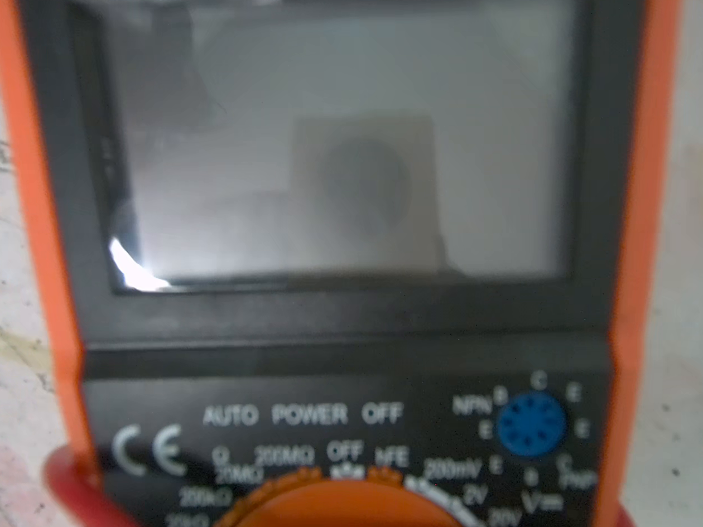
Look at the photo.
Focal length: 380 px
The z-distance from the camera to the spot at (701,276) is 8.8 centimeters.
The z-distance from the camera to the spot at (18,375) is 9.6 centimeters.
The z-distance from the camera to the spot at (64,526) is 10.6 centimeters.
